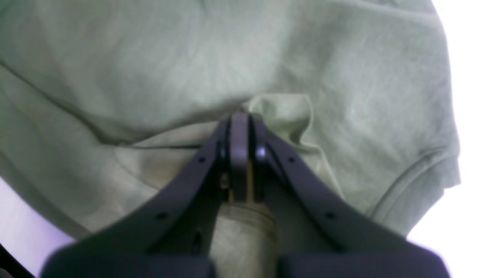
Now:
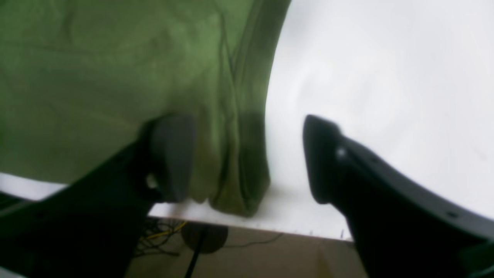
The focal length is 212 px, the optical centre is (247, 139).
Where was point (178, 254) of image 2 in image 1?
out of view
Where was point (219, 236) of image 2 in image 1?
out of view
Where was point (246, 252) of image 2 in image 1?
out of view
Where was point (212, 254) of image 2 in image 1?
out of view
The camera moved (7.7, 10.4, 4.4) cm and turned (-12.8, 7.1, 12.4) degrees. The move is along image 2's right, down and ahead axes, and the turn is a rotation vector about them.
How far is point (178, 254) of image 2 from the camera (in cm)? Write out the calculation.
Match in image 1: out of view, so can't triangulate
Estimated depth ≈ 99.9 cm
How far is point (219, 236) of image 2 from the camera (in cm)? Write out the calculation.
Match in image 1: out of view, so can't triangulate
Estimated depth ≈ 100.0 cm
